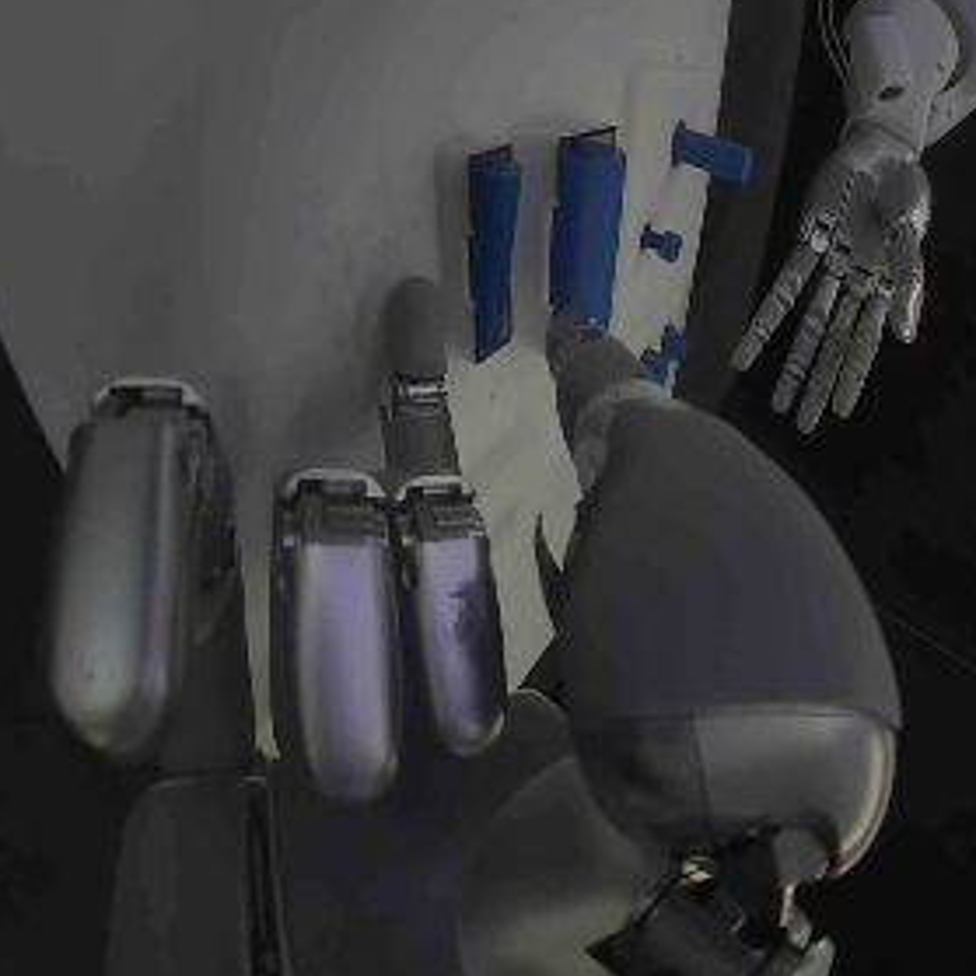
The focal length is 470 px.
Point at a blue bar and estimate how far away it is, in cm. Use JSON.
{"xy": [589, 166], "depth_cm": 15.4}
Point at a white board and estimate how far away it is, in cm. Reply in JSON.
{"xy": [201, 113], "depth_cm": 8.5}
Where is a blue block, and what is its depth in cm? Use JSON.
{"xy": [711, 155], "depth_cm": 23.5}
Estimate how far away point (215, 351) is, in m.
0.108
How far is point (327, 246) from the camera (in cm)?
12.4
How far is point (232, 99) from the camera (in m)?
0.090
